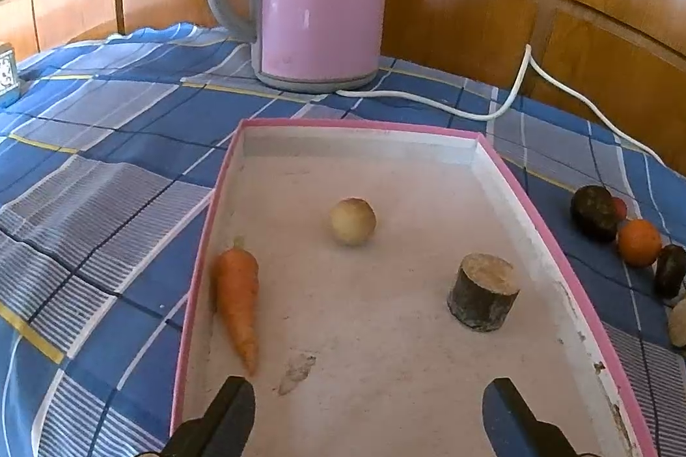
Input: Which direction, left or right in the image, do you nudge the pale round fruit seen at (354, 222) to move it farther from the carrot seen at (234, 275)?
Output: right
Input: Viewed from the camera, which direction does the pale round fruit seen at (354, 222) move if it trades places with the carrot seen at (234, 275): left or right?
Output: left
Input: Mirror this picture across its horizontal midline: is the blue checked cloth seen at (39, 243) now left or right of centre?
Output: left
